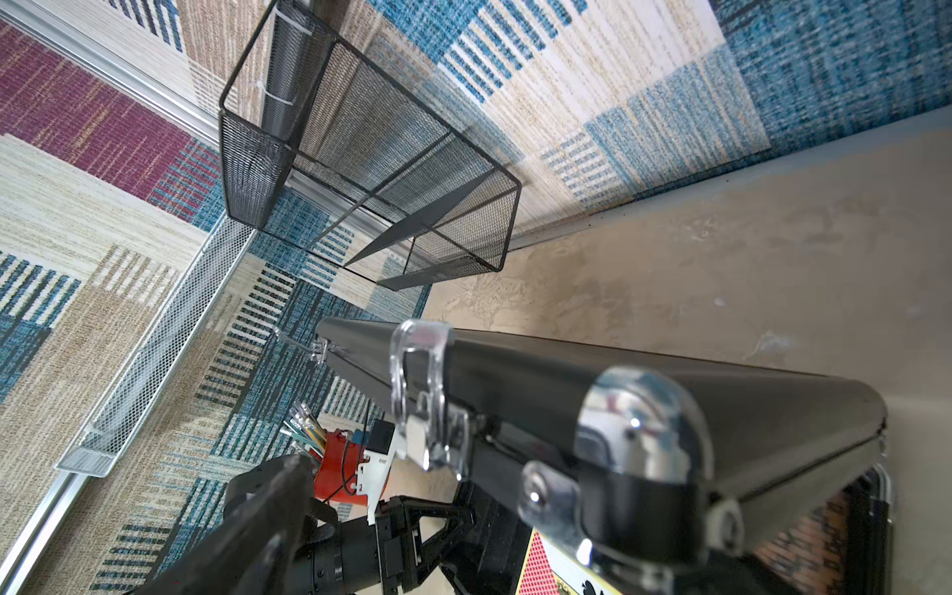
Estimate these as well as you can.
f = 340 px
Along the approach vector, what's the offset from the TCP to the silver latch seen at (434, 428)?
Close to 1.3 centimeters.

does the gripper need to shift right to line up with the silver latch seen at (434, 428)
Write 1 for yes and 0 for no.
0

